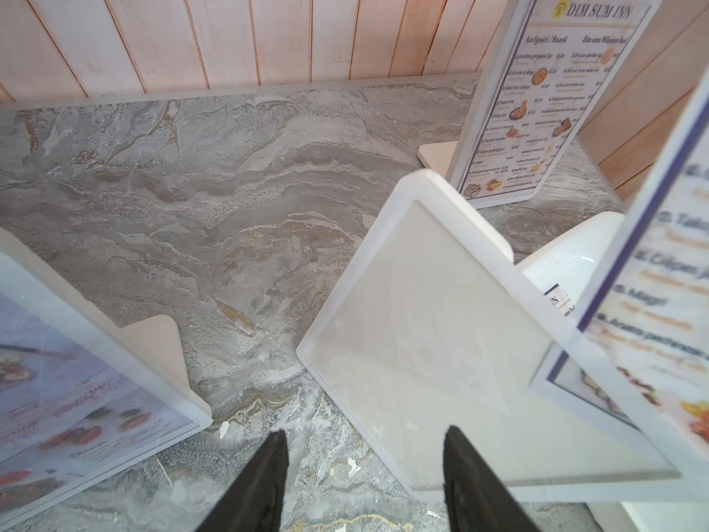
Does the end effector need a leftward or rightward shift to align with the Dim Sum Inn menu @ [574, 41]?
Right, I think.
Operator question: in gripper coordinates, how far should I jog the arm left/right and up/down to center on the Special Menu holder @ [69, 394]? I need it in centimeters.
Move the gripper 14.3 cm to the left and 2.6 cm down.
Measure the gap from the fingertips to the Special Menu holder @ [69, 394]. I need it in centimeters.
Around 15.1 cm, I'd say.
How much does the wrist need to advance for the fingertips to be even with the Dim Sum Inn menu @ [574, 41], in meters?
Approx. 0.260 m.
